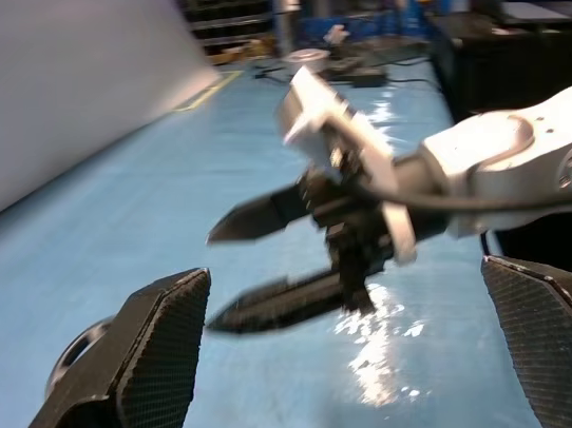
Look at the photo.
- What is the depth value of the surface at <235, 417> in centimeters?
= 26.3
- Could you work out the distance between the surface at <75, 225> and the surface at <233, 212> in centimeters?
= 34.4
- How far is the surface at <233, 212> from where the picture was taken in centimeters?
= 23.9
